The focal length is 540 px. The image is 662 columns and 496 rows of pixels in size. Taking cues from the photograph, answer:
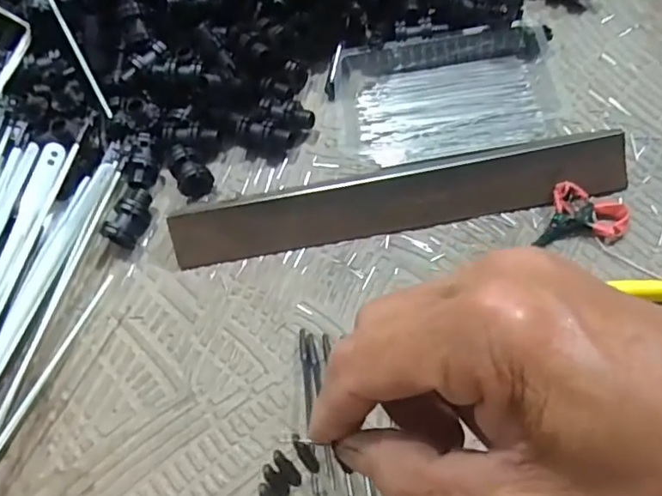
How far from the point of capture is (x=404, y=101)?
386 mm

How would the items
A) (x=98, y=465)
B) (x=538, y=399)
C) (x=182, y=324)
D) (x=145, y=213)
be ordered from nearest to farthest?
(x=538, y=399) → (x=98, y=465) → (x=182, y=324) → (x=145, y=213)

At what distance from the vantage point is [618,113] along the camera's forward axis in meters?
0.354

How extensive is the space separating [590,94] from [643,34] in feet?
0.250

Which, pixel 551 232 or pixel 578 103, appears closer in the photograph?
pixel 551 232

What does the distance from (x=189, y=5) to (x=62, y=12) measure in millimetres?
94

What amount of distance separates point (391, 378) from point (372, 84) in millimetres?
317

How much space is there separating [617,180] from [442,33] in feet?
0.520

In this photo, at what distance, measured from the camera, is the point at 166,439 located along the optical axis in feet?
0.993

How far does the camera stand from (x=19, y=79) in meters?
0.423

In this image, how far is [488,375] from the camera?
0.109m

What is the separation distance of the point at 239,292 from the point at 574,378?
25.7cm

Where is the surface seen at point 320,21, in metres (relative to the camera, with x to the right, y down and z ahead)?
(-0.007, -0.165, 0.398)

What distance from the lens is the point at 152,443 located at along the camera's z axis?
0.995 ft

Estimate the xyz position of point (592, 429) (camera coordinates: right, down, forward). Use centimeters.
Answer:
(5.2, 3.6, 10.3)

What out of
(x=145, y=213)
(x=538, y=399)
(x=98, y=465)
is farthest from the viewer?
(x=145, y=213)

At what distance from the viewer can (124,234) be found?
35.9cm

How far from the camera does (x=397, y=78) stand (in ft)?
1.299

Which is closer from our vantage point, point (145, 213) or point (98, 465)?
point (98, 465)

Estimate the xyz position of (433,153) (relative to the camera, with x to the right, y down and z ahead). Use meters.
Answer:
(0.069, -0.064, 0.362)

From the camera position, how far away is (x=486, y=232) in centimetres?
32.7

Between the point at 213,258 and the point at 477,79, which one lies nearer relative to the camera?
the point at 213,258

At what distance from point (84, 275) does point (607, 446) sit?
1.123 feet
